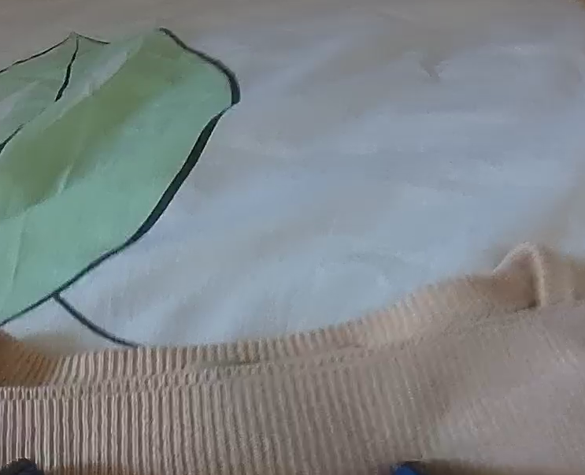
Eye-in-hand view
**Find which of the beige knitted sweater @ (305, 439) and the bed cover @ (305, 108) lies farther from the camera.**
The bed cover

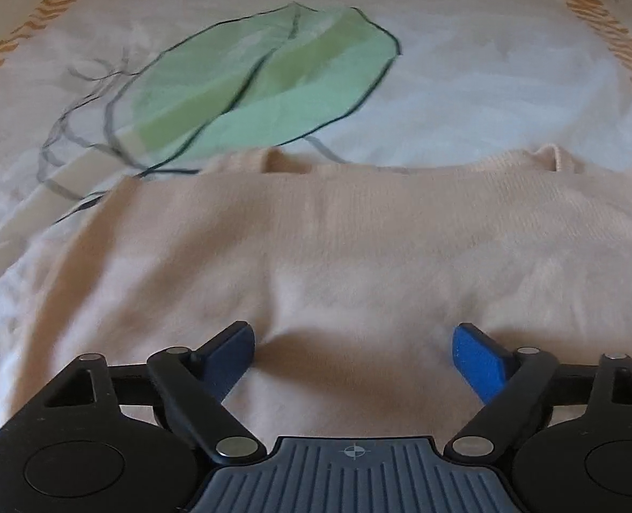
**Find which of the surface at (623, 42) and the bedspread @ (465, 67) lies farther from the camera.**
The surface at (623, 42)

